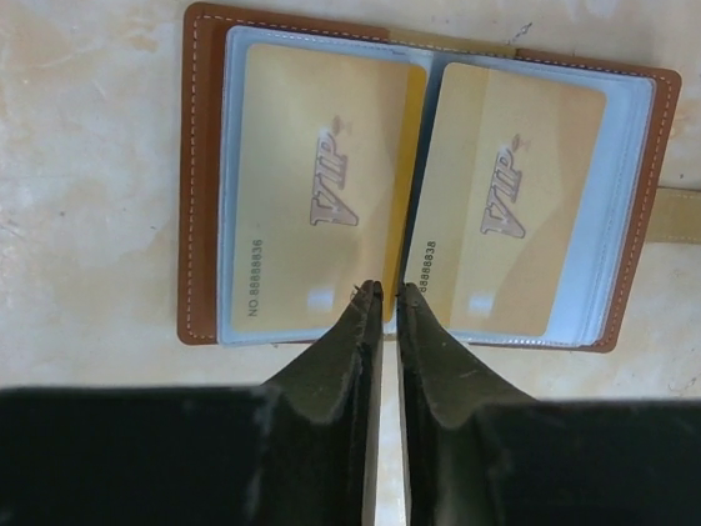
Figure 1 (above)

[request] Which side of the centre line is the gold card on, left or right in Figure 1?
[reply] right
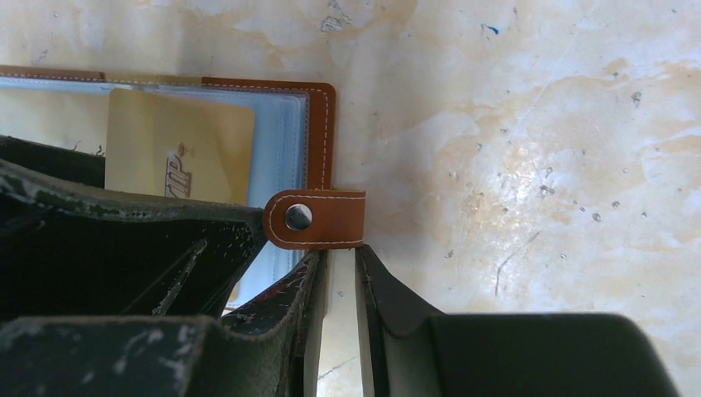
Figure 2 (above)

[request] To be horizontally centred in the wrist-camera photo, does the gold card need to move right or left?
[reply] right
